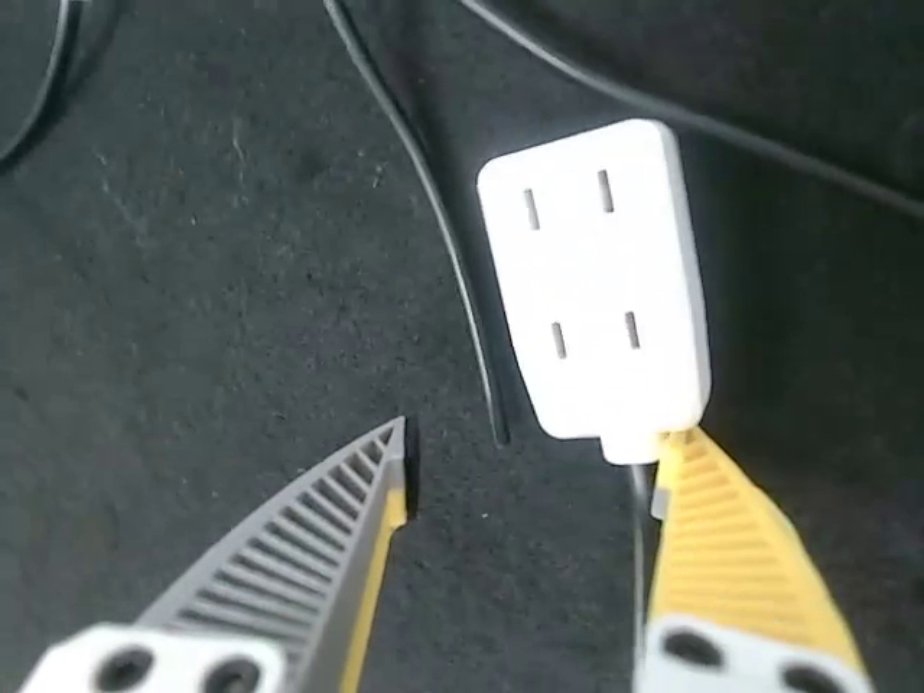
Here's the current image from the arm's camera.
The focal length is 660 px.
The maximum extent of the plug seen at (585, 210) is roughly 5.5 centimeters.
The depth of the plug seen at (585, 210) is 10.2 centimeters.
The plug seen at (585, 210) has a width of 3.0 centimeters.
